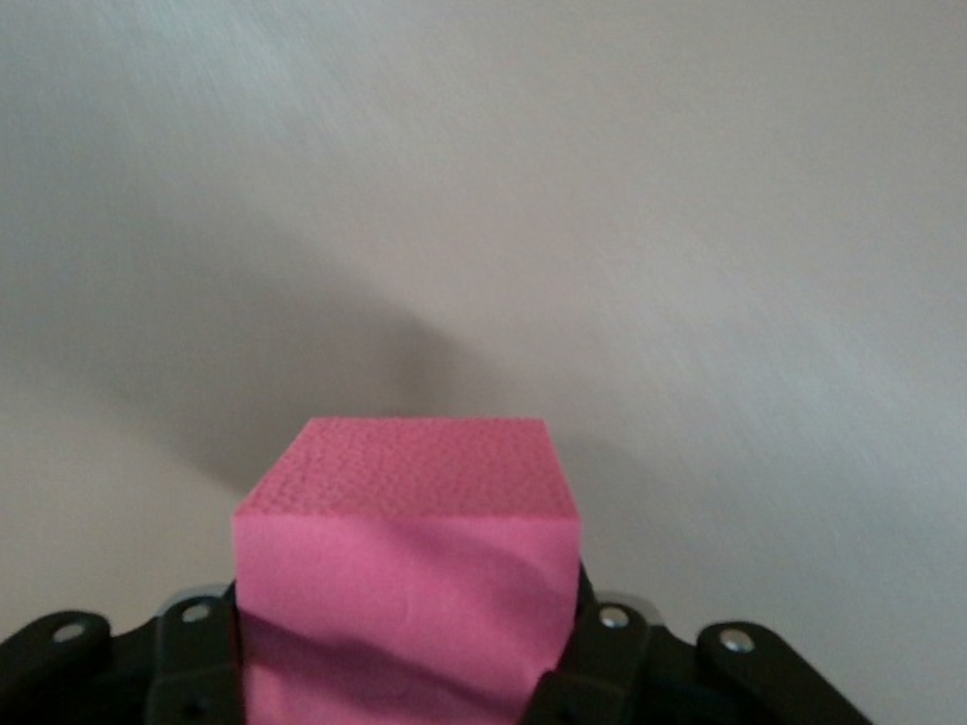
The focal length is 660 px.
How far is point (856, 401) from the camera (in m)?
0.209
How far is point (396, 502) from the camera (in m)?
0.113
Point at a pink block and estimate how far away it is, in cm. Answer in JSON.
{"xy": [408, 546], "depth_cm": 10.7}
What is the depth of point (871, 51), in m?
0.193
